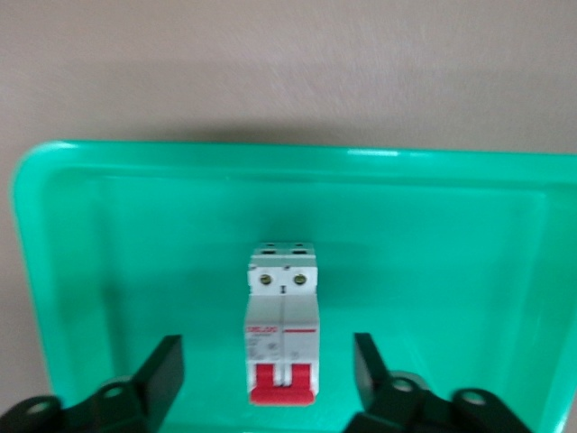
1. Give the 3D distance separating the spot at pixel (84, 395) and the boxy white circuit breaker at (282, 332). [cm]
16.8 cm
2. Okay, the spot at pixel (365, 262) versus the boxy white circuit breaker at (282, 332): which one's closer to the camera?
the boxy white circuit breaker at (282, 332)
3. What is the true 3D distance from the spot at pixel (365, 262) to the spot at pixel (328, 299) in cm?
3.6 cm
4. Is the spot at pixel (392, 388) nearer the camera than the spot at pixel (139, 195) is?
yes
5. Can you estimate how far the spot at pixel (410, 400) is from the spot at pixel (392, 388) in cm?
0.7 cm
